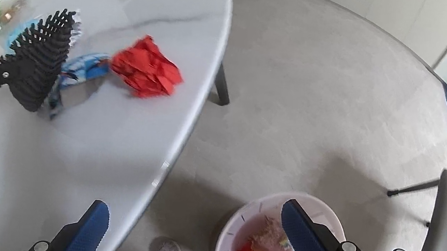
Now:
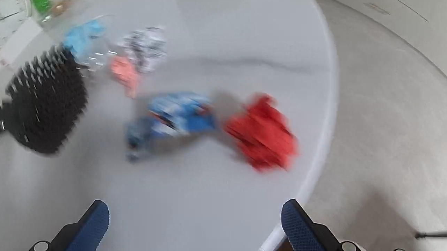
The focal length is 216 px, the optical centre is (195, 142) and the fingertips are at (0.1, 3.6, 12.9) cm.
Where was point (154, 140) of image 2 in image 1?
[61, 93]
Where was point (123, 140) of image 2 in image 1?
[46, 104]
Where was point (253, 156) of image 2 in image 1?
[136, 86]
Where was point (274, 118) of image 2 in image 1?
[149, 48]
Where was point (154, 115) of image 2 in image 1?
[63, 73]
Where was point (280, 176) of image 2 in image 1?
[167, 104]
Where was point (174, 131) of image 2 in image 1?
[75, 81]
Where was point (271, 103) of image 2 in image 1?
[149, 40]
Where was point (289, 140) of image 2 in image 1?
[169, 68]
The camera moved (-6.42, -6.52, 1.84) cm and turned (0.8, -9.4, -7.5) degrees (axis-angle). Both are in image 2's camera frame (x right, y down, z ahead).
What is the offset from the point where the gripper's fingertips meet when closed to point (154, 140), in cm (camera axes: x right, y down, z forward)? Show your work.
Same point in image 1: (61, 93)
Lens distortion: too large to triangulate
Estimated depth ≈ 23.2 cm
Right of the camera = (x − centre x) × depth ÷ focal length = (154 − 195) × 23.2 ÷ 216 = -4.4 cm
Down from the camera = (y − centre y) × depth ÷ focal length = (140 − 142) × 23.2 ÷ 216 = -0.2 cm
From the fingertips = (right, down, depth) − fingertips = (-4.4, -0.2, 23.2) − (0.1, 3.6, 12.9) = (-4.5, -3.8, 10.3) cm
Between the fingers? no
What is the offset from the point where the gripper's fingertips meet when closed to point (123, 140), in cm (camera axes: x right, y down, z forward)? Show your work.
Same point in image 1: (46, 104)
Lens distortion: too large to triangulate
Estimated depth ≈ 24.4 cm
Right of the camera ≈ -8.4 cm
Down from the camera ≈ -0.3 cm
From the fingertips = (right, down, depth) − fingertips = (-8.4, -0.3, 24.4) − (0.1, 3.6, 12.9) = (-8.5, -3.9, 11.5) cm
Between the fingers? no
